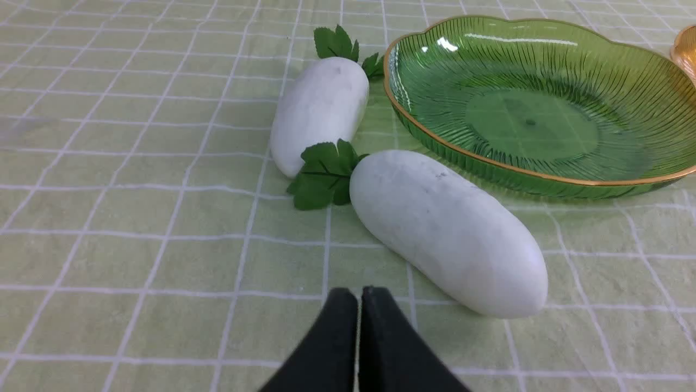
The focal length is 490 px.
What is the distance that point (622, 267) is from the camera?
0.29 m

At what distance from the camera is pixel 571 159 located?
1.209 feet

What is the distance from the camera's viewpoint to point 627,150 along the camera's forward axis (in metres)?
0.37

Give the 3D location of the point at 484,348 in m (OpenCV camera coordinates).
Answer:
(0.068, 0.074, 0.249)

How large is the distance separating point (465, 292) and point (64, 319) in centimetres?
20.2

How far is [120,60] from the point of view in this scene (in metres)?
0.45

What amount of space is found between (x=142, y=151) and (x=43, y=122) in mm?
89

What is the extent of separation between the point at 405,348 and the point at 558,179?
231 millimetres

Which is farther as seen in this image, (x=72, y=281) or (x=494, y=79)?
(x=494, y=79)

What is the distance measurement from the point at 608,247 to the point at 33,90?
44.6cm

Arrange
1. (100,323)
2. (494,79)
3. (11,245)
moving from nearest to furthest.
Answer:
1. (100,323)
2. (11,245)
3. (494,79)

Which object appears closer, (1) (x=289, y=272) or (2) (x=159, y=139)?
(1) (x=289, y=272)

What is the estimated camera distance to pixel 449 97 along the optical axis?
42.1 centimetres

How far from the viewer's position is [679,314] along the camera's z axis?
271 millimetres

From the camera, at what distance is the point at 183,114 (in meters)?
0.39

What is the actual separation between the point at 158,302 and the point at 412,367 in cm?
21.2

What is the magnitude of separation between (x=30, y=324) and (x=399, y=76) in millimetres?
297

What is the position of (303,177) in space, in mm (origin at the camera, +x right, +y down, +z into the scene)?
(-30, -16, 313)

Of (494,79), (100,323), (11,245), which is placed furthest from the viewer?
(494,79)

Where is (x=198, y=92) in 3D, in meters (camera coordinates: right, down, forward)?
(-0.128, -0.092, 0.412)

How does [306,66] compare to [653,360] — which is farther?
[306,66]

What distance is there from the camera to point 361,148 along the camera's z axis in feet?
1.20

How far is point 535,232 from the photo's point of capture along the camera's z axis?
1.019 ft
